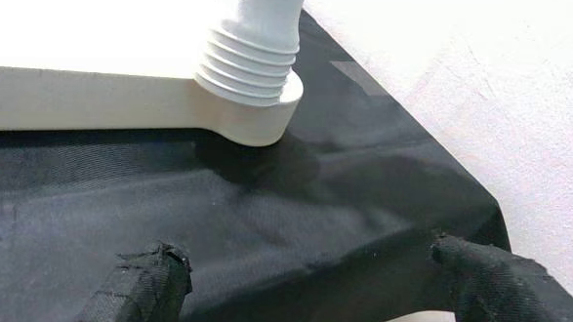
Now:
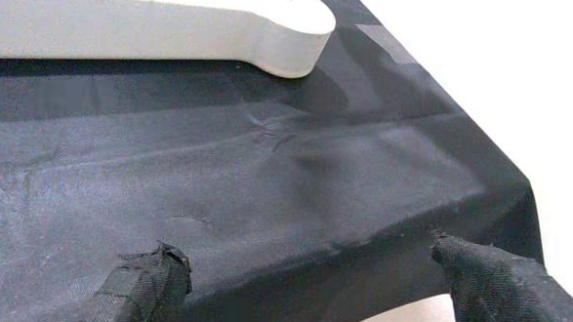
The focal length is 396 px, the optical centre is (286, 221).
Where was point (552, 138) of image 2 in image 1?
[519, 164]
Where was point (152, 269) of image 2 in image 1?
on the gripper
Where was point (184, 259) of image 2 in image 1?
on the gripper
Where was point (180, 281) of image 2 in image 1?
on the gripper
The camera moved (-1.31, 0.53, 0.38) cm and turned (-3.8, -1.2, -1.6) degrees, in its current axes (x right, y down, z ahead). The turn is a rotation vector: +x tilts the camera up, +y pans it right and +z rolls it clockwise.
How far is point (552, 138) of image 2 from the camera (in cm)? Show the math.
In image 1: (519, 164)
Lens distortion: small
Corrected for the turn = (519, 164) rotated by (3.8, 1.2, 1.6) degrees = (535, 143)
Parallax in x = 535 − 552 = -17 px
Pixels from centre = 535 − 286 = 249 px
Depth = (focal length × move right − pixels from centre × move ahead) / parallax = (396 × (-1.31) − 249 × 0.38) / (-17) = (-518.76 − 94.62) / (-17) = -613.38 / (-17) = 36.1 cm
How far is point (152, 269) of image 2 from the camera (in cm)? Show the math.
In image 1: it moves with the camera, so can't triangulate
Depth ≈ 8.4 cm
